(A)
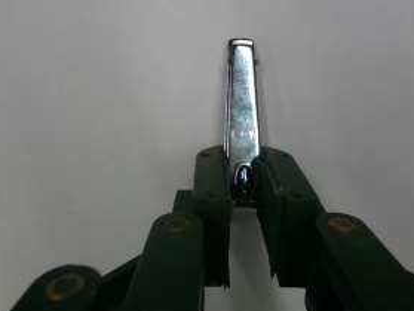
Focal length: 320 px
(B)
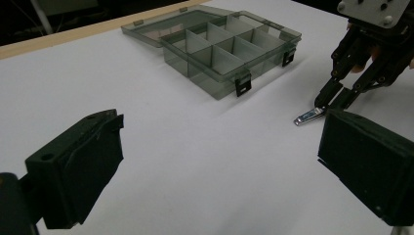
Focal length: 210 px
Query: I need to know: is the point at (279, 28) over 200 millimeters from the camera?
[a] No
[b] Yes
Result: [b] Yes
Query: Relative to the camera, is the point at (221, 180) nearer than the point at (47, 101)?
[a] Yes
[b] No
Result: [a] Yes
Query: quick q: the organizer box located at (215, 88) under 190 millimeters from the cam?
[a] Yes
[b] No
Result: [b] No
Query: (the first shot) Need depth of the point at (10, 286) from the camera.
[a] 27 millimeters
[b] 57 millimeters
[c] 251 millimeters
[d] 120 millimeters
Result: [d] 120 millimeters
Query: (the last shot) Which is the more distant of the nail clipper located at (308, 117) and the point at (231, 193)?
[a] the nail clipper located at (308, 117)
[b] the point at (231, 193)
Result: [a] the nail clipper located at (308, 117)
